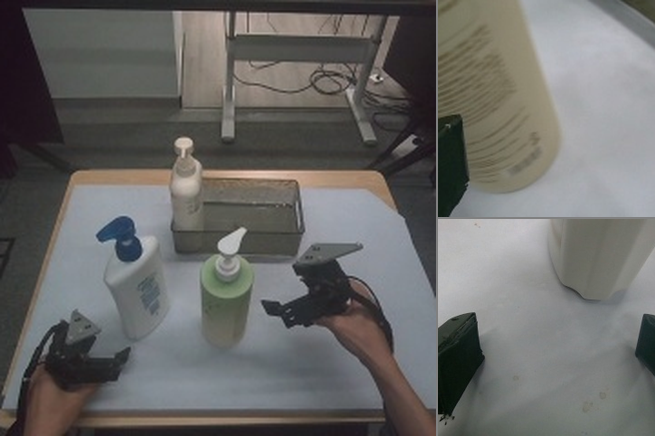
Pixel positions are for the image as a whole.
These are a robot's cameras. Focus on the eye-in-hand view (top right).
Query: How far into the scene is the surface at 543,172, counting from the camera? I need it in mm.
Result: about 203mm
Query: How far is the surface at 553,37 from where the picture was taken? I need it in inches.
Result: about 11in
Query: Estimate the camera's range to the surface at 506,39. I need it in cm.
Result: about 11cm
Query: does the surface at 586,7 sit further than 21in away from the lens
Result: no
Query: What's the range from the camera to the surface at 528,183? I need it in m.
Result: about 0.20m
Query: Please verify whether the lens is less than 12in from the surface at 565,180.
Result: yes
